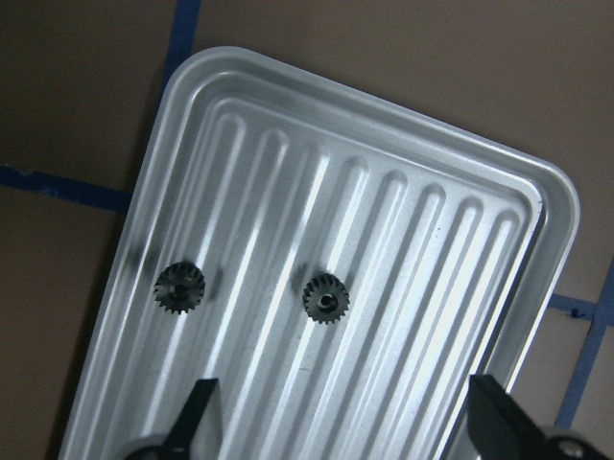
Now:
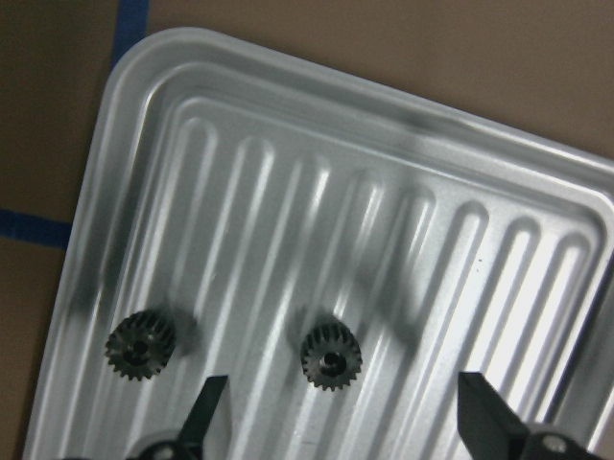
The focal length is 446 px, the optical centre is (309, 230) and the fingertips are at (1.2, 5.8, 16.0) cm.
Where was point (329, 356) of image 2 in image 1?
[324, 298]
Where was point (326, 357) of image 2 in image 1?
[322, 299]
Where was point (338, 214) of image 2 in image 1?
[334, 190]
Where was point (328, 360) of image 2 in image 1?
[323, 302]
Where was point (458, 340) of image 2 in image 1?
[420, 289]
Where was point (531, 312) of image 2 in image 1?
[476, 269]
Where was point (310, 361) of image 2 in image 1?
[310, 301]
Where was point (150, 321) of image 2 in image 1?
[189, 268]
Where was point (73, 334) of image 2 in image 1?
[125, 280]
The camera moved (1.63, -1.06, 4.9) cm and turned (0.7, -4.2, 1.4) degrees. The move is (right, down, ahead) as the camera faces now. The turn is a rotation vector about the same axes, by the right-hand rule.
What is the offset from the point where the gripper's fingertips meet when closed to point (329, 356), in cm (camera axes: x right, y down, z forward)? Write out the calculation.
In image 1: (324, 298)
Lens distortion: small
Without the rotation = (324, 298) rotated by (-0.7, 4.2, -1.4) degrees = (359, 303)
Disparity in y = 303 - 356 = -53 px
Pixels from centre = 303 - 230 = 73 px
Depth = (focal length * move down - pixels from centre * move ahead) / disparity = (446 * (-1.06) - 73 * 4.9) / (-53) = (-472.76 - 357.7) / (-53) = -830.46 / (-53) = 15.7 cm
Right of the camera = (x - centre x) * depth / focal length = (329 - 309) * 15.7 / 446 = 0.7 cm
Down from the camera = (y - centre y) * depth / focal length = (356 - 230) * 15.7 / 446 = 4.4 cm
Offset = (right, down, depth) - fingertips = (0.7, 4.4, 15.7) - (1.2, 5.8, 16.0) = (-0.5, -1.4, -0.3) cm
Would the fingertips close on that exact spot? maybe
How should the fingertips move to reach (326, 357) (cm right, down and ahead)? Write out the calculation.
In image 1: (322, 299)
Lens distortion: small
Without the rotation = (322, 299) rotated by (-0.7, 4.2, -1.4) degrees = (357, 304)
Disparity in y = 304 - 357 = -53 px
Pixels from centre = 304 - 230 = 74 px
Depth = (focal length * move down - pixels from centre * move ahead) / disparity = (446 * (-1.06) - 74 * 4.9) / (-53) = (-472.76 - 362.6) / (-53) = -835.36 / (-53) = 15.8 cm
Right of the camera = (x - centre x) * depth / focal length = (326 - 309) * 15.8 / 446 = 0.6 cm
Down from the camera = (y - centre y) * depth / focal length = (357 - 230) * 15.8 / 446 = 4.5 cm
Offset = (right, down, depth) - fingertips = (0.6, 4.5, 15.8) - (1.2, 5.8, 16.0) = (-0.6, -1.3, -0.2) cm
Would the fingertips close on that exact spot? maybe
